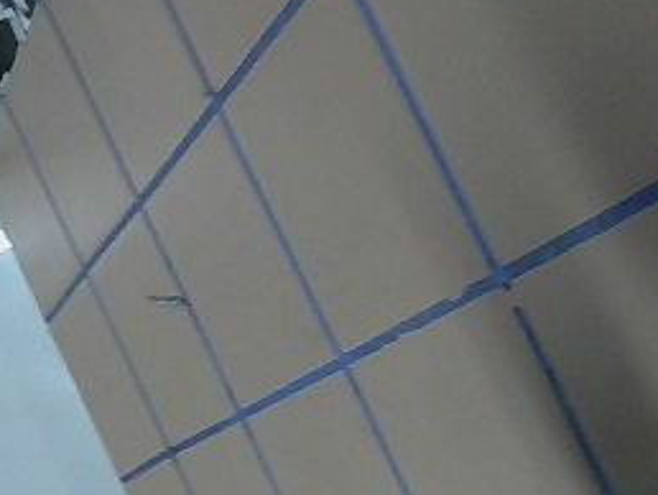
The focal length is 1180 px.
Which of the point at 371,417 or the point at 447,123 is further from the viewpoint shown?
the point at 371,417

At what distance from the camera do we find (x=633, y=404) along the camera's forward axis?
699 millimetres

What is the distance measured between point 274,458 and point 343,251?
32.1 cm

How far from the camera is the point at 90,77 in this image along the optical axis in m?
1.199

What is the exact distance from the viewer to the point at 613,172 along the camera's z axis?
0.653 meters

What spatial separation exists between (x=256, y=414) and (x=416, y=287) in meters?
0.361

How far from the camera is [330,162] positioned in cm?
88.4

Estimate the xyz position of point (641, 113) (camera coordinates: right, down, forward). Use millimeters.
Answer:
(162, -69, 624)

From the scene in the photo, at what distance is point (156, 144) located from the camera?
3.700ft

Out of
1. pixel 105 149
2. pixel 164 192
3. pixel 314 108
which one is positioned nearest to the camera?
pixel 314 108

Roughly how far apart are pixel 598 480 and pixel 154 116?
56.3 centimetres

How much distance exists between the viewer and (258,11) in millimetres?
896

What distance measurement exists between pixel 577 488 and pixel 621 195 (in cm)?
21.9

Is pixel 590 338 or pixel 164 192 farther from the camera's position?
pixel 164 192

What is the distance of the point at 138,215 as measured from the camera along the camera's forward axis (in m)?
1.222

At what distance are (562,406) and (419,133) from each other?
0.200 meters

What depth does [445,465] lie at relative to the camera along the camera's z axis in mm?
896

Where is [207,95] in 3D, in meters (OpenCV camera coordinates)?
(-0.103, -0.128, 1.007)

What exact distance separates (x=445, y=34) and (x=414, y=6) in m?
0.030

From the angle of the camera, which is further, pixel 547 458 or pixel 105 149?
pixel 105 149

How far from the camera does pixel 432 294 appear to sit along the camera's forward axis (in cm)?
83.3

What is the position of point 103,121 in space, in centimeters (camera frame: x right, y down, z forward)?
(-23.1, -12.9, 121.2)

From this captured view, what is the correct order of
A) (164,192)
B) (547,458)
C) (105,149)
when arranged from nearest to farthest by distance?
(547,458) < (164,192) < (105,149)
